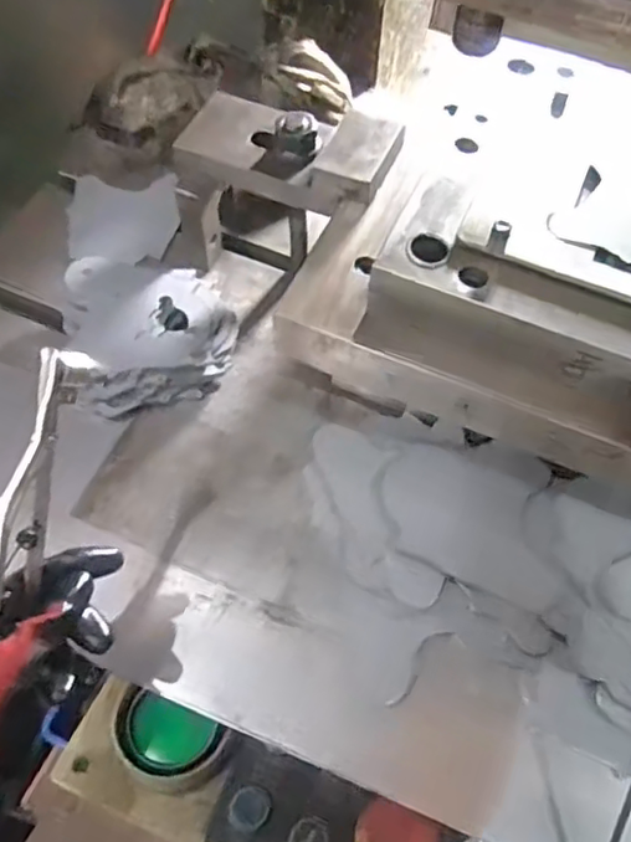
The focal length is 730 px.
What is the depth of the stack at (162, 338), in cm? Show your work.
Edges: (68, 332), (238, 332)
Real size ~ 15.5 cm
Apparent size = 238 - 68 = 170 px
Depth = focal length * real size / apparent size = 730 * 15.5 / 170 = 66.6 cm
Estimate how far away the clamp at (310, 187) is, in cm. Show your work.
Edges: (188, 124), (386, 174)
Real size ~ 17.3 cm
Apparent size = sqrt((386 - 188)**2 + (174 - 124)**2) = 204 px
Depth = focal length * real size / apparent size = 730 * 17.3 / 204 = 61.9 cm
